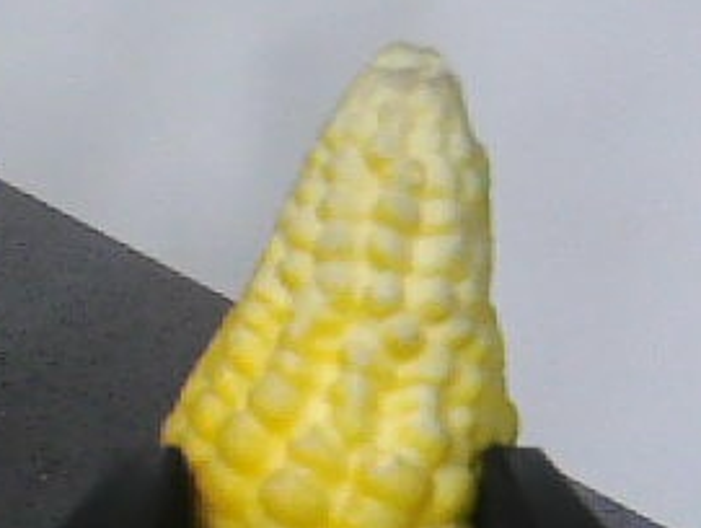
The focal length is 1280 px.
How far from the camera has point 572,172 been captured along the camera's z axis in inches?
22.00

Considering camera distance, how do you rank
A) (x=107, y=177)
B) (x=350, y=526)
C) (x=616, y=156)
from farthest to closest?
(x=107, y=177) → (x=616, y=156) → (x=350, y=526)

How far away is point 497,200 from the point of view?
588mm

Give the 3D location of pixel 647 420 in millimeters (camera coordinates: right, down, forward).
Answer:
(136, 72, 591)

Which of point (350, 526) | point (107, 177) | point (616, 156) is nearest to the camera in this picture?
point (350, 526)

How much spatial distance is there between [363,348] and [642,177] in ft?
1.492

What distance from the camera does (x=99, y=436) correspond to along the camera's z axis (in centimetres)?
62.8

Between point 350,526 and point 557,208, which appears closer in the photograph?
point 350,526

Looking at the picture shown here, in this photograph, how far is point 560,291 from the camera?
58.8 cm

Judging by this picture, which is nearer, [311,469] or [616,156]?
[311,469]

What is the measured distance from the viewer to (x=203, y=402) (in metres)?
0.113

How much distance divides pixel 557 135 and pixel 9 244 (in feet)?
1.132

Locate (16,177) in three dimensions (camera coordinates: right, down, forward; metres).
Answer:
(-0.204, -0.053, 0.783)

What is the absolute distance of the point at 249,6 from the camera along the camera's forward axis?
0.629m

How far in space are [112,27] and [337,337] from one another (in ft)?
1.998

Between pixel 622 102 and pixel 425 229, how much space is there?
0.443 meters

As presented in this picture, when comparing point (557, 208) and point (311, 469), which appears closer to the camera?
point (311, 469)

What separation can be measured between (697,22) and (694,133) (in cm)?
4.6

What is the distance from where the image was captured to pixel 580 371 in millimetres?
600

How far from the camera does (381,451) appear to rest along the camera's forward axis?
103mm

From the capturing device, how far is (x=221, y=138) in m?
0.678

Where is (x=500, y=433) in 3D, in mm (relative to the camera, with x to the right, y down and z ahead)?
(13, 15, 112)
